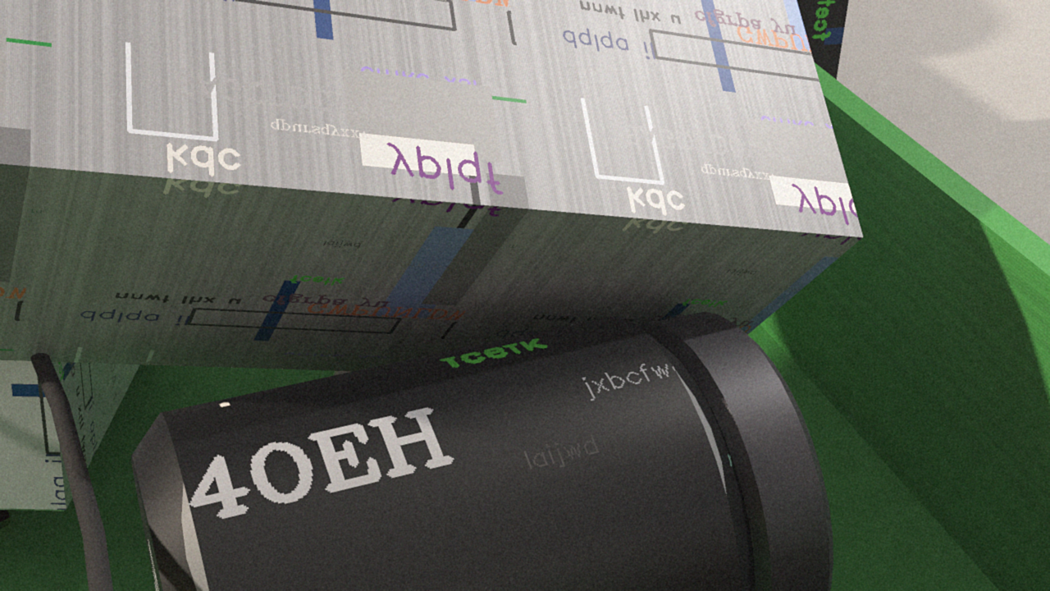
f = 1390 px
What's the z-distance of the surface at (1034, 490) from the camera?
(A) 270 mm (B) 394 mm (C) 185 mm
A
How much more distant from the viewpoint is the surface at (680, 359) than the surface at (372, 567)?
(A) 20 mm (B) 6 mm (C) 11 mm (D) 37 mm
D
Of the two, the surface at (313, 177) and the surface at (769, 327), which is closest to the camera?
(A) the surface at (313, 177) (B) the surface at (769, 327)
A
ok so the surface at (259, 215) and the surface at (656, 96), which one is further away from the camera in this shot
(A) the surface at (259, 215) (B) the surface at (656, 96)
B
Estimate the real-world distance between the surface at (1034, 490) and the surface at (313, 177).
(A) 314 mm (B) 37 mm (C) 154 mm (D) 75 mm
C
